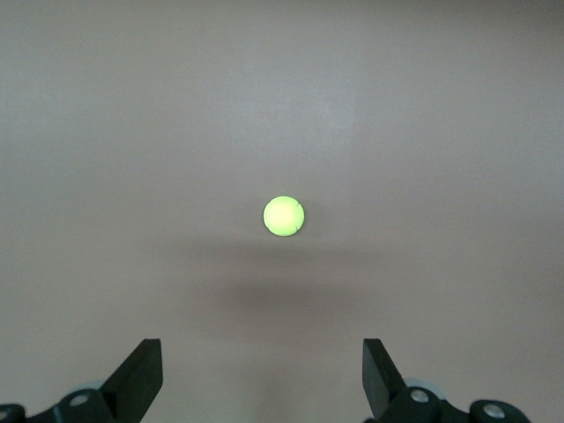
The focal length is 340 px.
Please report the distance between the lens and point (43, 56). (Unit: centimetres) 57.1
Please report the distance between the lens and point (100, 186). (Unit: centimetres) 59.8
Please report the distance between the lens and point (129, 206). (Unit: centimetres) 60.2
Please report the distance between the lens and point (107, 352). (Unit: centimetres) 64.0
Please report the distance between the lens and point (200, 13). (Unit: centimetres) 55.4
Please report the distance between the lens and point (417, 117). (Unit: centimetres) 56.5
Give me the depth of point (407, 70). (Unit: centimetres) 55.6
